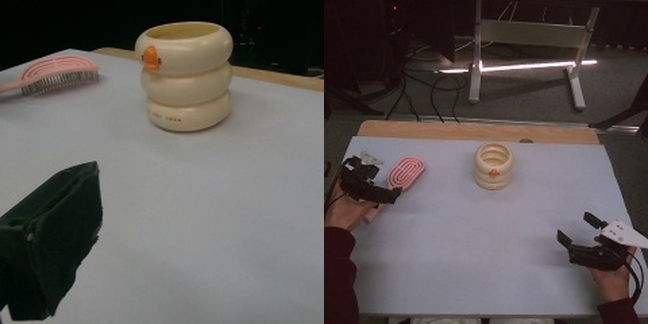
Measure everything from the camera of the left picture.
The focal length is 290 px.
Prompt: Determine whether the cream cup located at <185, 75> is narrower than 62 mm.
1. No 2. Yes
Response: 1

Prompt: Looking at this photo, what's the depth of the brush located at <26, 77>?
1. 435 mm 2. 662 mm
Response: 1

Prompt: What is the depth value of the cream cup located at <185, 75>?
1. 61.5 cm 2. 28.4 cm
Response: 2

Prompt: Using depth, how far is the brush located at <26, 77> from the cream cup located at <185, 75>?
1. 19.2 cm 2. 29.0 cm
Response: 2

